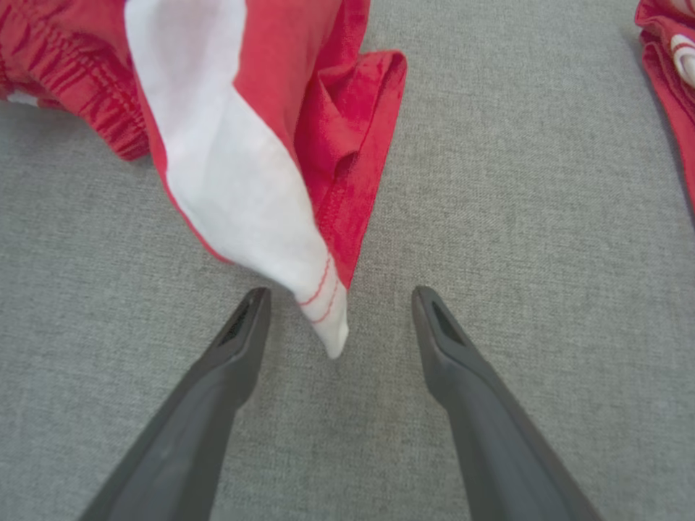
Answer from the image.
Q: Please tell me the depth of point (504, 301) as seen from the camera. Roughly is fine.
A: Somewhere near 5 inches.
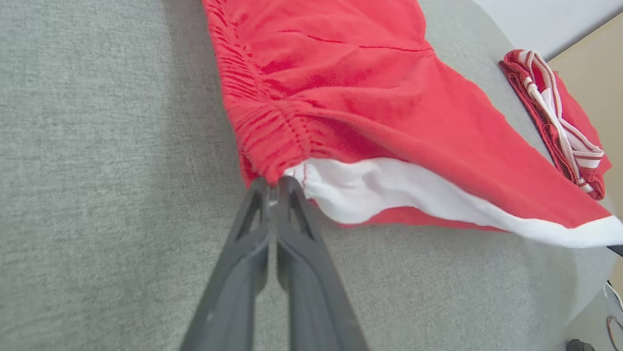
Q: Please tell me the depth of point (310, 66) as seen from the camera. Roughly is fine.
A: Somewhere near 7 inches.
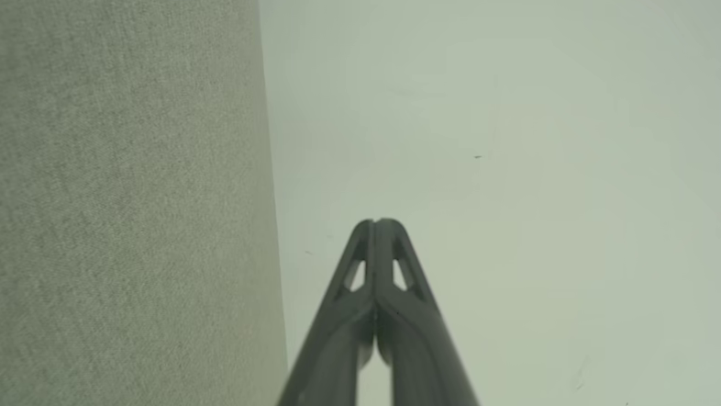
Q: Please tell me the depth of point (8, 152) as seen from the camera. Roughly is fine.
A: Somewhere near 5 inches.
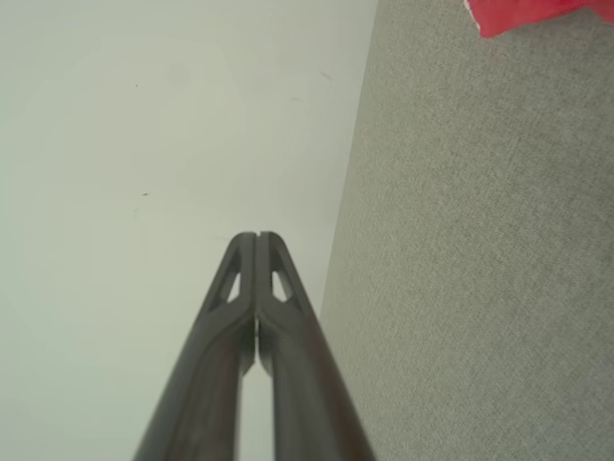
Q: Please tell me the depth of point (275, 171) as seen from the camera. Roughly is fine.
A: Somewhere near 24 inches.
